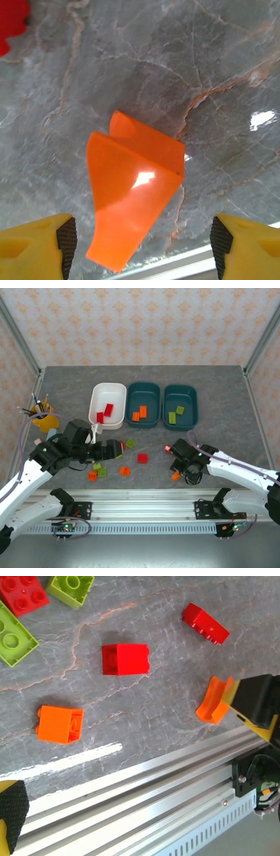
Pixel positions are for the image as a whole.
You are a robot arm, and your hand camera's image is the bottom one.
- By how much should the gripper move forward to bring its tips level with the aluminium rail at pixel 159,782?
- 7.8 in or so.
